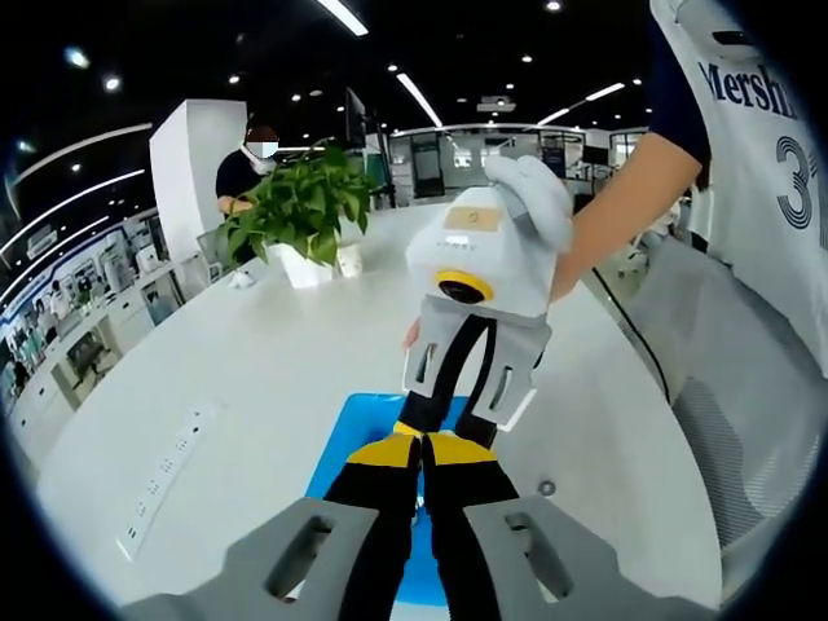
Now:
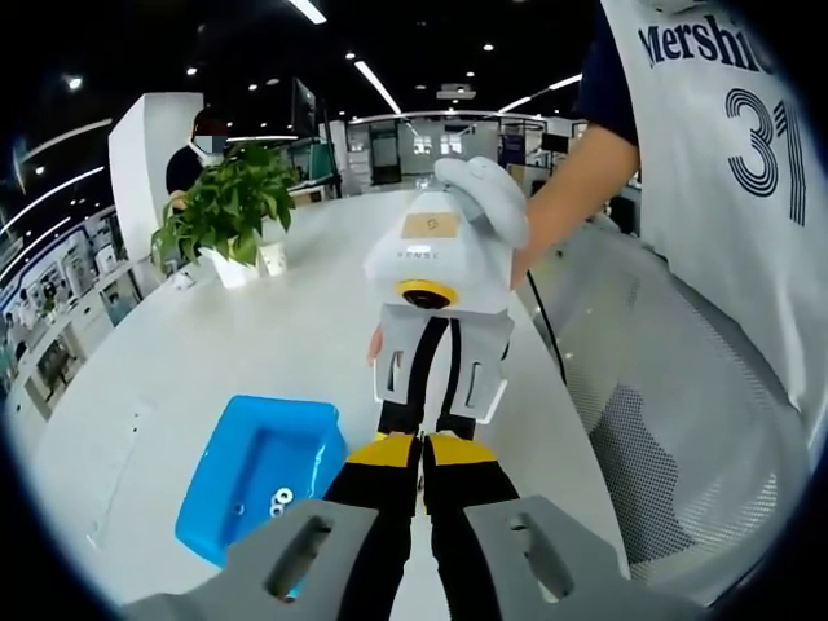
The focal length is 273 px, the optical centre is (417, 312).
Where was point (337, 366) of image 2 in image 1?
hidden
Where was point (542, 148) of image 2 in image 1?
[583, 160]
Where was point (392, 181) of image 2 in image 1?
[436, 194]
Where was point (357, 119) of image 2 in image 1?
[398, 132]
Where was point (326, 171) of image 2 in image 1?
[381, 180]
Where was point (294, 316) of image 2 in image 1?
[384, 317]
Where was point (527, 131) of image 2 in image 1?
[566, 143]
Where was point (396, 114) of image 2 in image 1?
[437, 127]
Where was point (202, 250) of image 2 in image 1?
[277, 246]
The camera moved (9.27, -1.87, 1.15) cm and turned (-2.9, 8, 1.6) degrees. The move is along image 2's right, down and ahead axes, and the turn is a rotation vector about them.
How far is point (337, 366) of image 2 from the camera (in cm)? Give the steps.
Match in image 1: hidden, so can't triangulate
Depth ≈ 32.8 cm
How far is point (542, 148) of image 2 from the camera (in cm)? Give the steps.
Match in image 1: (583, 160)
Lens distortion: too large to triangulate
Depth ≈ 377.1 cm
